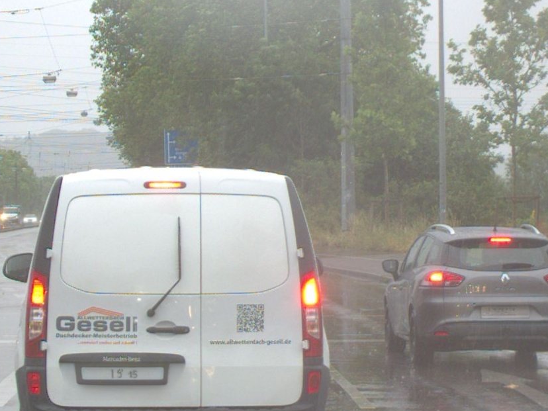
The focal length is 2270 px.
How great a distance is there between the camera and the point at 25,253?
1225 centimetres

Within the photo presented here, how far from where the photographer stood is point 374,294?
12.3 metres

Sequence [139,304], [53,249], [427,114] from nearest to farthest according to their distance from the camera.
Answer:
1. [139,304]
2. [53,249]
3. [427,114]

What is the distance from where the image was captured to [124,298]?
12.3m

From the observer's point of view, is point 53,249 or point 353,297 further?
point 53,249

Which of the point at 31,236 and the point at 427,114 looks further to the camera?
the point at 427,114

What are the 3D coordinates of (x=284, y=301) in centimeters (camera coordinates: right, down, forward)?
(6, 52, 1233)

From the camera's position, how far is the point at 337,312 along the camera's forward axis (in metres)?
12.4

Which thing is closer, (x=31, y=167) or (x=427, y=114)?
(x=31, y=167)

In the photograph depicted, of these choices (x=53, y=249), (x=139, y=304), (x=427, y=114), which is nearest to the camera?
(x=139, y=304)

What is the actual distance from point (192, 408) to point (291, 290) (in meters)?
0.83

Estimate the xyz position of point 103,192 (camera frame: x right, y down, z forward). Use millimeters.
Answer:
(-929, -67, 12335)

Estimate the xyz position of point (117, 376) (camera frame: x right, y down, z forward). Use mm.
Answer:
(-852, 923, 12301)

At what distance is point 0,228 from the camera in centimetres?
1225

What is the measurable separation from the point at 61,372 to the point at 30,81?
156 centimetres

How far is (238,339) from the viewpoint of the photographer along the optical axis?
40.3 feet

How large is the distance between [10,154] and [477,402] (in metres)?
11.2

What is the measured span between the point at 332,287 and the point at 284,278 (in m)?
0.28

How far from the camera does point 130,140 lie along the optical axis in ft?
40.5

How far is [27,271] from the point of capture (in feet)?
48.9

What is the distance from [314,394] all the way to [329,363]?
7.4 inches

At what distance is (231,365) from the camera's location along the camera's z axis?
12262 millimetres

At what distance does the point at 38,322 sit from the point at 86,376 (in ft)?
1.35
